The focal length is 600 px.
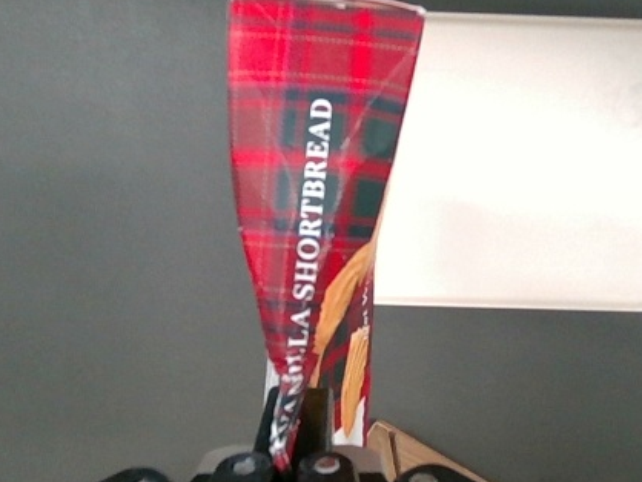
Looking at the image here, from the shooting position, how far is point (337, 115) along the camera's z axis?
12.9 centimetres

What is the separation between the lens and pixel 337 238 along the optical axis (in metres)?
0.131

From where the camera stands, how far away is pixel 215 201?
1.825ft

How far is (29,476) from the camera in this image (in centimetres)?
61.1

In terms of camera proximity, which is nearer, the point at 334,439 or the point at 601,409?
the point at 334,439

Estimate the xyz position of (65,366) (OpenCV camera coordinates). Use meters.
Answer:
(-0.249, 0.122, 0.589)

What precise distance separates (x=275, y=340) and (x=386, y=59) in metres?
0.066

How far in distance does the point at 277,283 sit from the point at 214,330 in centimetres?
46.2

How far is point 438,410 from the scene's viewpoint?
58.3cm

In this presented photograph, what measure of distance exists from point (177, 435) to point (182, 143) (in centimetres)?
28.6

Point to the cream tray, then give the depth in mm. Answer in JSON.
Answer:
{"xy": [550, 188], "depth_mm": 541}

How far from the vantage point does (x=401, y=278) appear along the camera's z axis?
56.1 cm

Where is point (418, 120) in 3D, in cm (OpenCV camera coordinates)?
(8.9, -11.0, 53.6)

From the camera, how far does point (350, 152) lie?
12.9cm

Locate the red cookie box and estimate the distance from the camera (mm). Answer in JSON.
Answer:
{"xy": [312, 201], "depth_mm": 130}

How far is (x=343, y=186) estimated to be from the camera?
0.426ft

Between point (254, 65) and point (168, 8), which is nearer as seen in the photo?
point (254, 65)

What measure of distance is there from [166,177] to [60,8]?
0.176 meters

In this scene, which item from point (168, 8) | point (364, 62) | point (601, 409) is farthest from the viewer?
point (601, 409)
